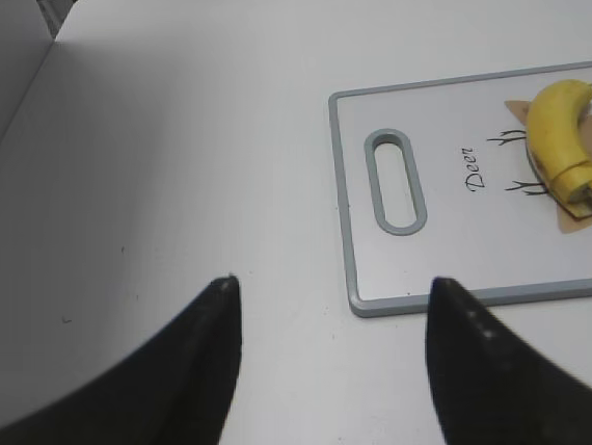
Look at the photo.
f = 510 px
The lateral move that lines the hand up with the board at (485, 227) is twelve centimetres to the right.
Along the tool axis, the board sits beyond the tool tip by twenty-four centimetres.
